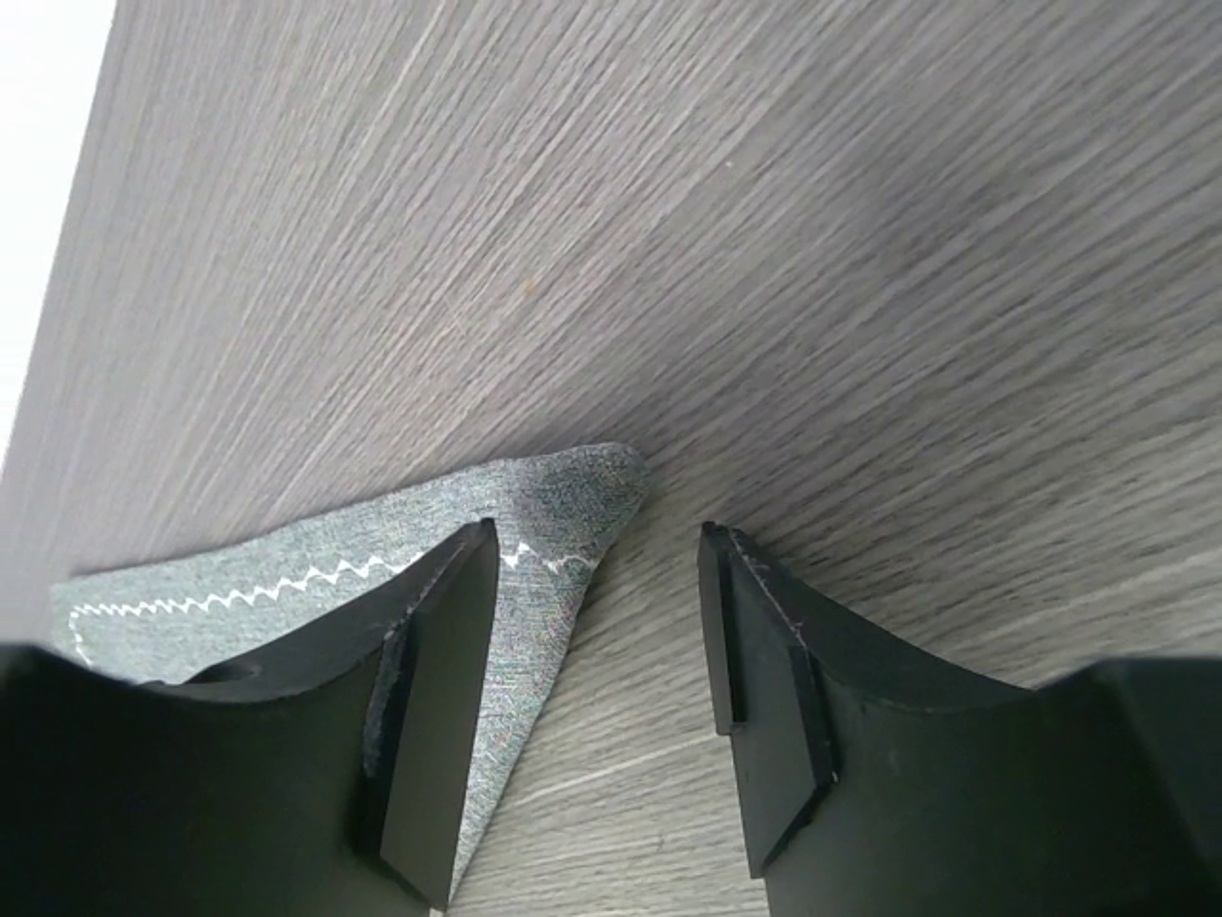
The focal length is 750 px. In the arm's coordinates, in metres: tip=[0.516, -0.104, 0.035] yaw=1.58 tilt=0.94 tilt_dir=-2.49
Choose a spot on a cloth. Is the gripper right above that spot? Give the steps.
Cloth: pixel (167, 619)
Spot straight below the gripper: (626, 538)
Gap right in the picture: about -0.285 m
Gap up in the picture: about -0.095 m
Picture right, in the arm's axes = (cos(yaw), sin(yaw)) = (cos(1.58), sin(1.58)) = (-0.009, 1.000)
Picture up, in the arm's axes = (-sin(yaw), cos(yaw)) = (-1.000, -0.009)
Move = gap right * picture right + gap up * picture up = -0.285 * (-0.009, 1.000) + (-0.095) * (-1.000, -0.009) = (0.098, -0.284) m
Goal = tip + move = (0.516, -0.104) + (0.098, -0.284) = (0.614, -0.388) m
Length of the move = sqrt(0.098^2 + (-0.284)^2) = 0.300 m
Lined up (within 0.02 m)? 0.300 >= 0.02, so no
